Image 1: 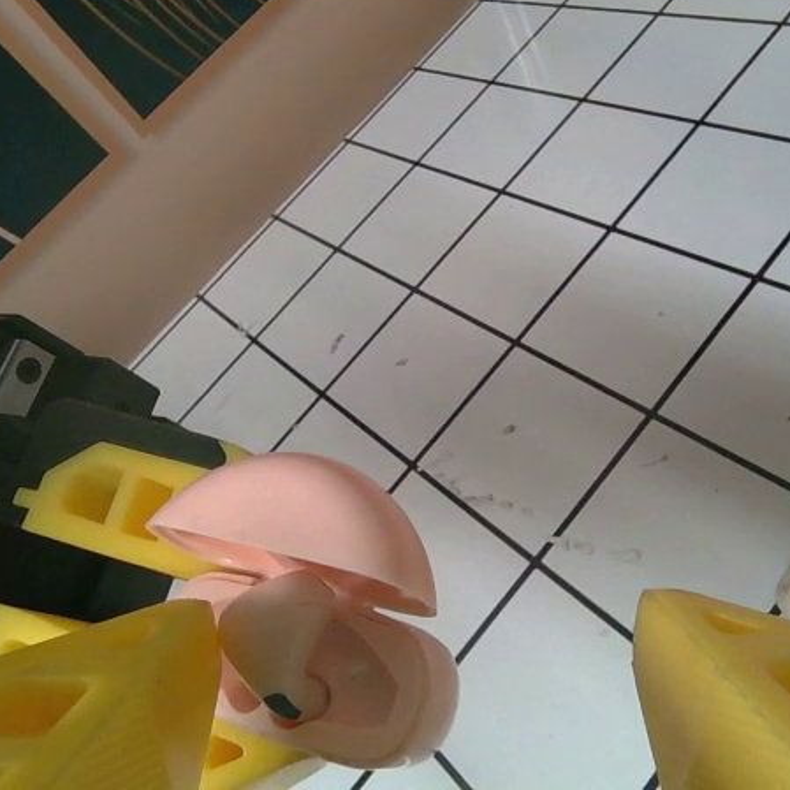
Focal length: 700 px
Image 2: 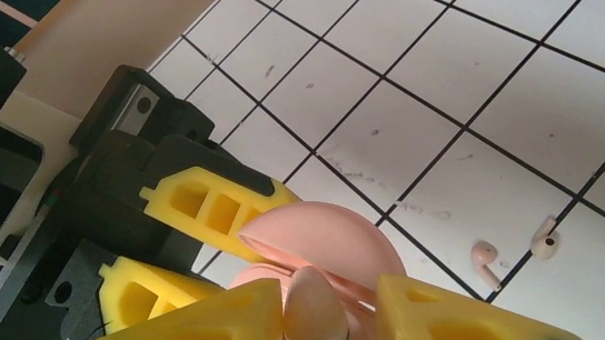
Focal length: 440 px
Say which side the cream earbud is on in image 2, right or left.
right
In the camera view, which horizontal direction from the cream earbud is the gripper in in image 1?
right
